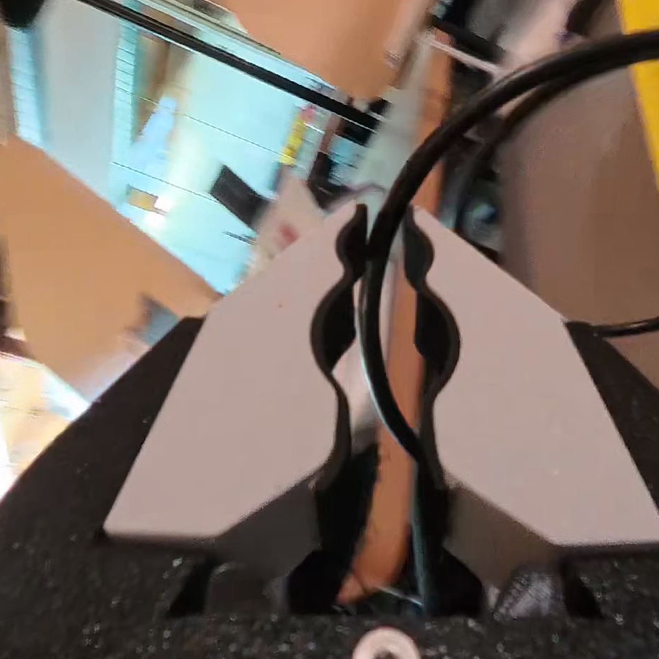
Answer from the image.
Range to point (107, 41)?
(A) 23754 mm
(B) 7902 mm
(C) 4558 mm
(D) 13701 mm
C
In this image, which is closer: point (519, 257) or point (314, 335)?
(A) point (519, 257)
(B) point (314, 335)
B
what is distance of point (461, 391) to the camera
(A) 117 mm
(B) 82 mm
B
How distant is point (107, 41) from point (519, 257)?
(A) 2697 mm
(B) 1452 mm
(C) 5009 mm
C
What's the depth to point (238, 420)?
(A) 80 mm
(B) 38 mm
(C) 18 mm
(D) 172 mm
A
